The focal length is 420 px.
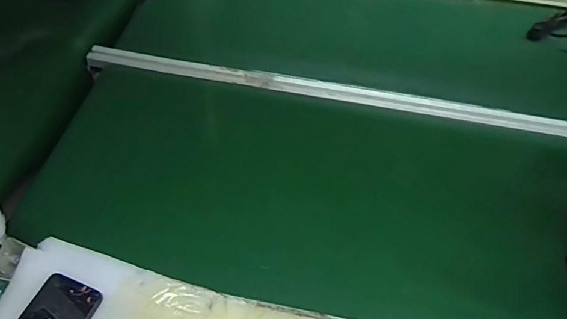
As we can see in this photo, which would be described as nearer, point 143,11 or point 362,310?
point 362,310

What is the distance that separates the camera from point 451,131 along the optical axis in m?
0.778

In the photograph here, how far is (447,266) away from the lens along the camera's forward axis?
2.411 ft

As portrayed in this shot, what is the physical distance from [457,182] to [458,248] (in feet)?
0.388

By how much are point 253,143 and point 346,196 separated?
0.209m

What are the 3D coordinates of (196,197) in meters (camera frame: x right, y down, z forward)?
(-0.168, 0.075, 0.783)

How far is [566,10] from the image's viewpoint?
1025mm

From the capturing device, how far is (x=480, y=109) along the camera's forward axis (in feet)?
2.618

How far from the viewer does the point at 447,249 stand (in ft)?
2.441

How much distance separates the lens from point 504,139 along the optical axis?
754 mm

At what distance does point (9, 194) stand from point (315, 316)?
20.61 inches

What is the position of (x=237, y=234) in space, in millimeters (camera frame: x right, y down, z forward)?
(-93, 151, 809)

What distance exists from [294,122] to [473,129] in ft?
1.049

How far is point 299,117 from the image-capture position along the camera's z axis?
813 millimetres

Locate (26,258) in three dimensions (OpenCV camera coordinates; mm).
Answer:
(-337, 130, 515)

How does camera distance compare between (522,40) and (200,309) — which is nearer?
(200,309)

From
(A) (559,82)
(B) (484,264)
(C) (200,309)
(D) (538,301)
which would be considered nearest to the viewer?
(C) (200,309)

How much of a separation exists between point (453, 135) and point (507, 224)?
0.591 ft

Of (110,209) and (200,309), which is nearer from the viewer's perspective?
(200,309)

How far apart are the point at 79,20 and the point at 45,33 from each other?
0.074 meters

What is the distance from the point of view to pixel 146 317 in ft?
1.608

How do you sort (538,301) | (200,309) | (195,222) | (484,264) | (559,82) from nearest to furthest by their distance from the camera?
(200,309) → (538,301) → (484,264) → (195,222) → (559,82)

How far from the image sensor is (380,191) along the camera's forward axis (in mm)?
811
